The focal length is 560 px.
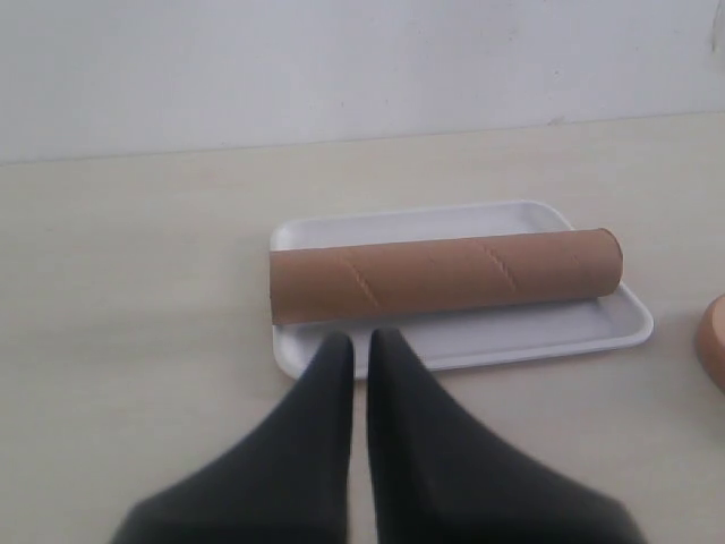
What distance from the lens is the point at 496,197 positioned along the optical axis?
555 millimetres

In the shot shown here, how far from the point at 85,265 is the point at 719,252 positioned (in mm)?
527

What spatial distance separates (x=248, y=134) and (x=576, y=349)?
0.440 m

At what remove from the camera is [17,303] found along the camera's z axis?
424 millimetres

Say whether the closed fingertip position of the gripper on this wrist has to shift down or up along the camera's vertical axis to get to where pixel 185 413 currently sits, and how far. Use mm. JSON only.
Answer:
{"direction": "down", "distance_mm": 68}

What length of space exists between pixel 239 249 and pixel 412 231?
0.153 metres

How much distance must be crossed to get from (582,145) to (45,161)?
61.6cm

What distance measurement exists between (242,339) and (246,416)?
0.067 meters

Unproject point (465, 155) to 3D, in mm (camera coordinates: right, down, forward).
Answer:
(120, -104, 640)

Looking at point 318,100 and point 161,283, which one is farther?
point 318,100

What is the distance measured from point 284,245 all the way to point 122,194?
20.7cm

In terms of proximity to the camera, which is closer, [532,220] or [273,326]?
[273,326]

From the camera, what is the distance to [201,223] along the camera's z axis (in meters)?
0.518

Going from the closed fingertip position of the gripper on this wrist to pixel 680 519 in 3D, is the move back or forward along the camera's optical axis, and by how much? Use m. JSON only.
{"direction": "forward", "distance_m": 0.157}

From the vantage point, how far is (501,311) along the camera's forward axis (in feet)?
1.339

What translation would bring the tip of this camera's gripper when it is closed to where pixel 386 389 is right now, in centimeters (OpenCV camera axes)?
(0.3, -0.9, -2.9)

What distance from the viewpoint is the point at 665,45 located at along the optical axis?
0.679m

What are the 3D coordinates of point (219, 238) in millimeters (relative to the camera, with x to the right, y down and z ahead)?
(-126, -7, 497)

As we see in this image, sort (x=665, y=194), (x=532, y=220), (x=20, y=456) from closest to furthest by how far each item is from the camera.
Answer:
(x=20, y=456)
(x=532, y=220)
(x=665, y=194)

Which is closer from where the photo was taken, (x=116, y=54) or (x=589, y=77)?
(x=116, y=54)

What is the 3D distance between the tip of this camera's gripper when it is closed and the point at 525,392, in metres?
0.254

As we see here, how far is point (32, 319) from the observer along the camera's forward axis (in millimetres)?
409

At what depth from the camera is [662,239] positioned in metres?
0.489

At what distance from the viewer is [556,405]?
338 mm

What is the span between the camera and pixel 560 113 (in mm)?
709

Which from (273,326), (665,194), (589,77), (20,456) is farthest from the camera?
(589,77)

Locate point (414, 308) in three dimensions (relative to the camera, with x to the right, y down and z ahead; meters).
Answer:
(0.037, 0.043, 0.380)
